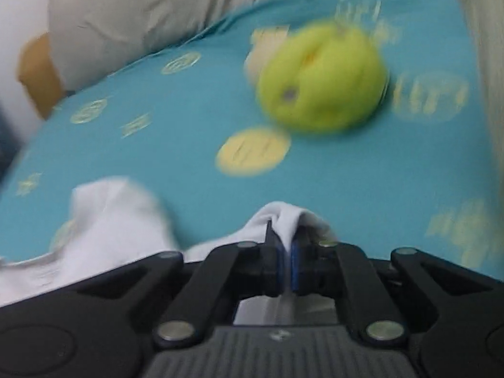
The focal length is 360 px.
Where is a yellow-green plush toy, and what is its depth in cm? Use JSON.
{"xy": [322, 78], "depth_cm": 32.2}
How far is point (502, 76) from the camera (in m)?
0.12
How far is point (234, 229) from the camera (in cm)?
26.2
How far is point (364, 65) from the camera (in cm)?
32.5
